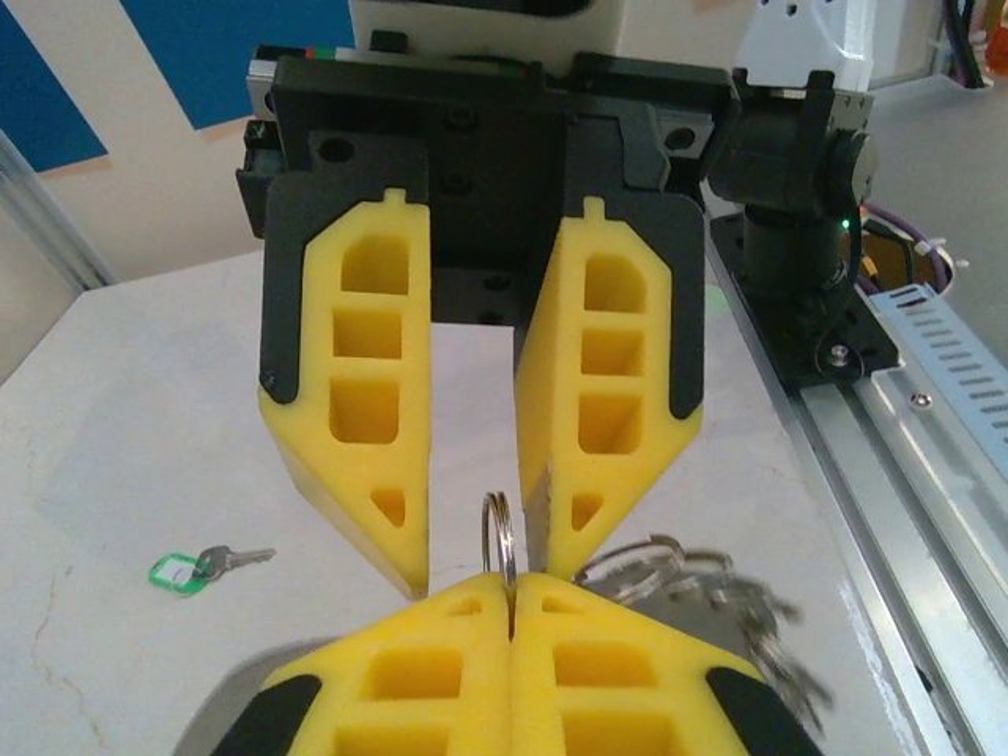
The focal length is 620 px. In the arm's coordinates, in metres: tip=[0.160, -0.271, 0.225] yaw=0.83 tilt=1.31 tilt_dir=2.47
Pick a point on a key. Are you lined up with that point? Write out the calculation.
Key: pixel (191, 569)
Going straight down, the gripper lands: below the image
Gap right in the image ≈ -0.265 m
Gap up in the image ≈ 0.165 m
Image right, in the arm's axes = (cos(yaw), sin(yaw)) = (cos(0.83), sin(0.83)) = (0.675, 0.738)
Image up, in the arm's axes = (-sin(yaw), cos(yaw)) = (-0.738, 0.675)
Move = gap right × image right + gap up × image up = -0.265 × (0.675, 0.738) + 0.165 × (-0.738, 0.675) = (-0.301, -0.084) m
Goal = tip + move = (0.160, -0.271) + (-0.301, -0.084) = (-0.141, -0.355) m
Length of the move = √((-0.301)² + (-0.084)²) = 0.313 m
Lined up (within 0.02 m)? 0.313 ≥ 0.02, so no
